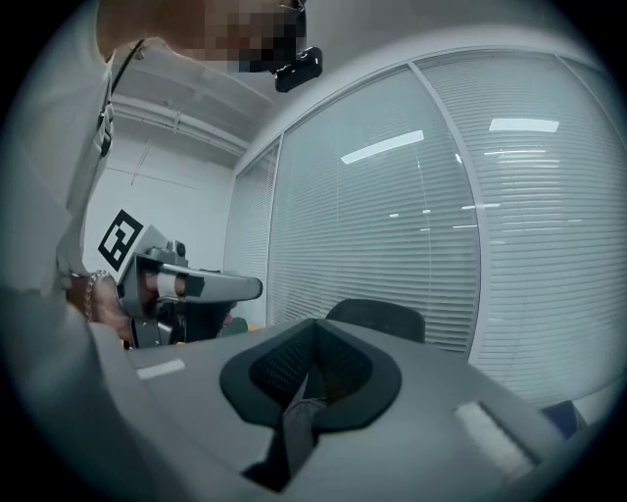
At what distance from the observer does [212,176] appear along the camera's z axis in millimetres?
1759

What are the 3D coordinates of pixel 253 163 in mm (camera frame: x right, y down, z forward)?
(-684, -936, 1472)

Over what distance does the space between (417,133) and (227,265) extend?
192.6 cm

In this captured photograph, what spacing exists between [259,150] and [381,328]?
1777 millimetres

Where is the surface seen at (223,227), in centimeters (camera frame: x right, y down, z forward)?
(-123.7, -25.3, 184.1)

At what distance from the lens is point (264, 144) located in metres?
1.333

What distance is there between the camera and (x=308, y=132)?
90.5 centimetres

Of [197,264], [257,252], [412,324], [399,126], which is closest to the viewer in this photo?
[412,324]

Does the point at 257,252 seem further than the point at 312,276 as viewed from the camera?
Yes

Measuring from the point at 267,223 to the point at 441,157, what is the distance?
3.430ft

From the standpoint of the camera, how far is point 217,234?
176.6 centimetres

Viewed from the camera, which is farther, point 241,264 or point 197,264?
point 197,264

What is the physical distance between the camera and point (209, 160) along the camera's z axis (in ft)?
5.661

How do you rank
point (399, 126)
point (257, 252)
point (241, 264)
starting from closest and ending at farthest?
point (399, 126)
point (257, 252)
point (241, 264)

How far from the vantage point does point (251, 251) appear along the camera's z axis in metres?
1.180

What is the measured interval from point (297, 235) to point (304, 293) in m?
0.322

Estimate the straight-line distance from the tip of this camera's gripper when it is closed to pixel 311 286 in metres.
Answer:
0.641

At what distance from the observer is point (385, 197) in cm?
53.1

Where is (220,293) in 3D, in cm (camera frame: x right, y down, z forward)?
(-8.2, 4.2, 11.4)

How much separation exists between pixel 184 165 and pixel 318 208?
2137 mm

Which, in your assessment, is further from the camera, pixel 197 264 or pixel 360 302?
pixel 197 264

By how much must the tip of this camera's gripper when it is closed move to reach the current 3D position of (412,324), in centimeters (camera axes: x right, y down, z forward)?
(25.2, 13.9, 19.5)

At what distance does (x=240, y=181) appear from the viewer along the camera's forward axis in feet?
5.426

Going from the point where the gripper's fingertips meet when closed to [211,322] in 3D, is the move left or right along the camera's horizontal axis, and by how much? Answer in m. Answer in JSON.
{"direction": "left", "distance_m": 0.105}

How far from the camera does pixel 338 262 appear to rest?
64.4 centimetres

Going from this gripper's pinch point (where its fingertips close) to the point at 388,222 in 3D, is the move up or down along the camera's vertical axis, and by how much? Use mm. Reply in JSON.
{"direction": "up", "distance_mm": 144}

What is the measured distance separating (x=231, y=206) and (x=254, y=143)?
84.6 cm
